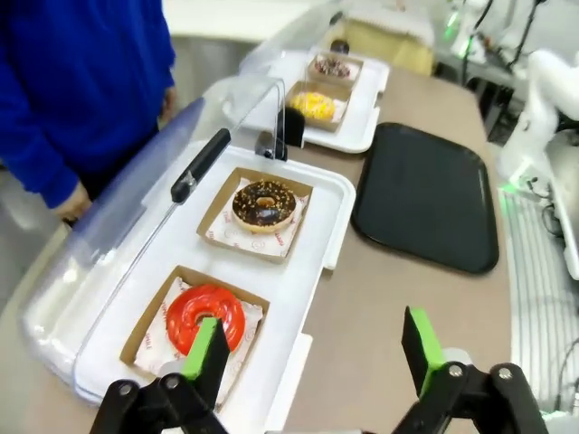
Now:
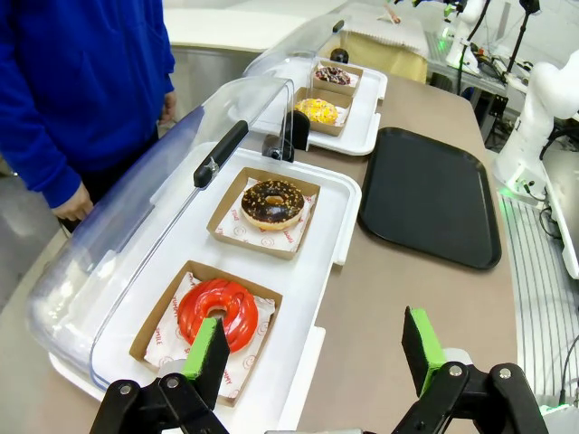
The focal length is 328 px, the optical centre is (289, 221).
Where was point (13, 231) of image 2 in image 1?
[16, 222]
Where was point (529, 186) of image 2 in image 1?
[532, 183]
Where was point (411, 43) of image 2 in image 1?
[416, 32]
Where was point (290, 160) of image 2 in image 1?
[284, 159]
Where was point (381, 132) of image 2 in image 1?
[379, 127]
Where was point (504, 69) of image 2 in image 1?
[510, 59]
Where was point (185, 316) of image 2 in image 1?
[173, 322]
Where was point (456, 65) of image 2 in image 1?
[461, 55]
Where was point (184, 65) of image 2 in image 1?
[186, 54]
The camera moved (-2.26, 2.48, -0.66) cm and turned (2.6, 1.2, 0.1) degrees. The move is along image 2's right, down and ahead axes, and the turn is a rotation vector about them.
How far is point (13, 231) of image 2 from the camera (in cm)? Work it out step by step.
Same point in image 1: (16, 222)
Lens distortion: too large to triangulate
Depth ≈ 140.5 cm
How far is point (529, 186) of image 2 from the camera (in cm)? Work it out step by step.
Same point in image 1: (532, 183)
Lens distortion: too large to triangulate
Depth ≈ 78.9 cm
